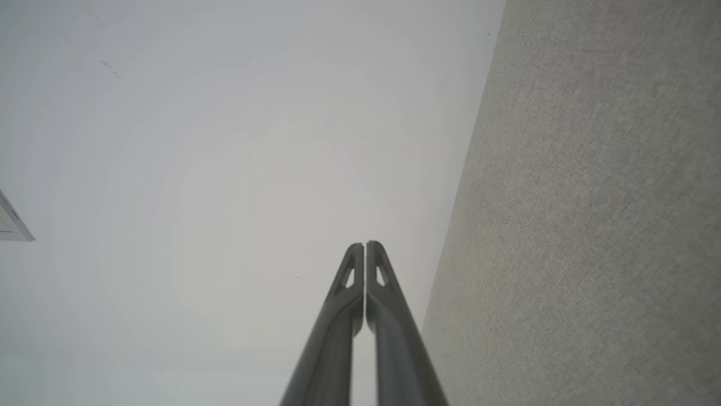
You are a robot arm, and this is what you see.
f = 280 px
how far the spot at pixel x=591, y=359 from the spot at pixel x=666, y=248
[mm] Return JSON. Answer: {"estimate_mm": 82}
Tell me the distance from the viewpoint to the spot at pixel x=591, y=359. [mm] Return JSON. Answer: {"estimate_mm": 160}
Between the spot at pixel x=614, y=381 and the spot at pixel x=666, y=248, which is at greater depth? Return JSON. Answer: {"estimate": "spot at pixel x=614, y=381"}
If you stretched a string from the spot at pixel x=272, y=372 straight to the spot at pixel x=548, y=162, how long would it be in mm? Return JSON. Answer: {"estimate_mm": 924}
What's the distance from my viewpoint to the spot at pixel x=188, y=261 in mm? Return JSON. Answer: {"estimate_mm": 672}
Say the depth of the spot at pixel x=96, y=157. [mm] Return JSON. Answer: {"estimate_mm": 538}
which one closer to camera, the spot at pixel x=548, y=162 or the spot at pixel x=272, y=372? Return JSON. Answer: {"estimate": "spot at pixel x=548, y=162"}
